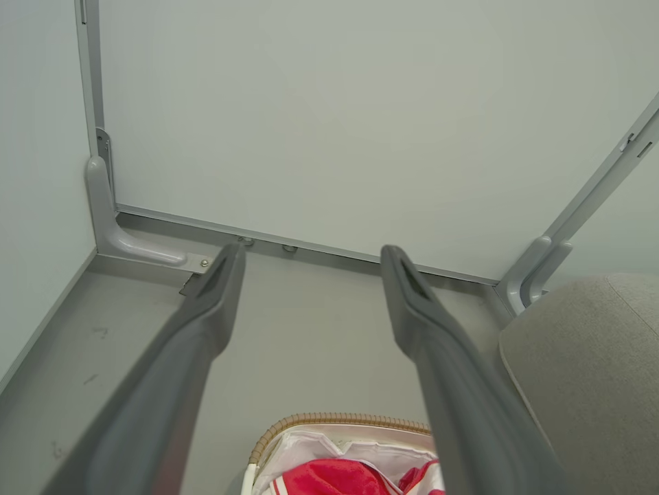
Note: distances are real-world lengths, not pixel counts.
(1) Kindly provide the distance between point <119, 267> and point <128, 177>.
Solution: Roughly 18.3 cm
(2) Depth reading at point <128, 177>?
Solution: Roughly 61.2 cm
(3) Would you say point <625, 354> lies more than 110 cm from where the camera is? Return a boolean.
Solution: False
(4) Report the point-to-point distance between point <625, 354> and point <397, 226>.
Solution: Roughly 42.6 cm
